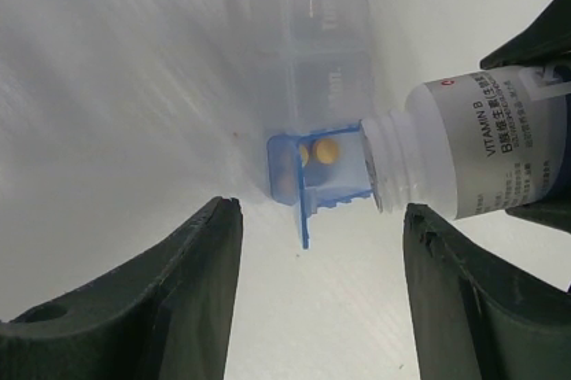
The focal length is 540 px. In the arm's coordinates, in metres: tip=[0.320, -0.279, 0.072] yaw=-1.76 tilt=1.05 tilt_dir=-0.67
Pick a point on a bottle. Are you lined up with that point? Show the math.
Bottle: pixel (479, 143)
Spot straight below the gripper: (223, 197)
Gap right in the image ≈ 0.051 m
Gap up in the image ≈ 0.019 m
Image right, in the arm's axes = (cos(yaw), sin(yaw)) = (cos(-1.76), sin(-1.76)) = (-0.188, -0.982)
Image up, in the arm's axes = (-sin(yaw), cos(yaw)) = (0.982, -0.188)
Move = gap right × image right + gap up × image up = 0.051 × (-0.188, -0.982) + 0.019 × (0.982, -0.188) = (0.009, -0.054) m
Target = tip + move = (0.320, -0.279) + (0.009, -0.054) = (0.329, -0.333) m
Distance to move = √(0.009² + (-0.054)²) = 0.055 m
Lined up (within 0.02 m)? 0.055 ≥ 0.02, so no
